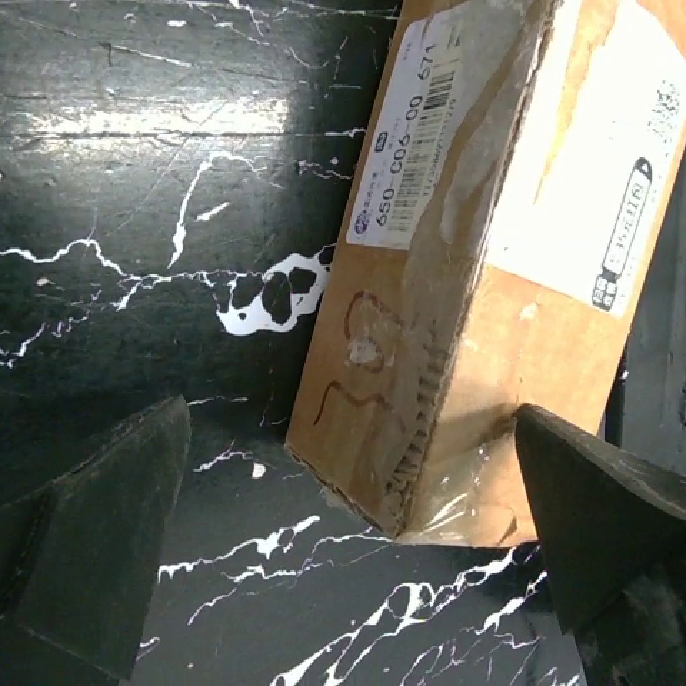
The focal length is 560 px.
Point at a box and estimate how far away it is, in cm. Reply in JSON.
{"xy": [523, 146], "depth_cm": 13.5}
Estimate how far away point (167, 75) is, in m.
0.157
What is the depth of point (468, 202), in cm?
14.4
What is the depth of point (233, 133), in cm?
17.0
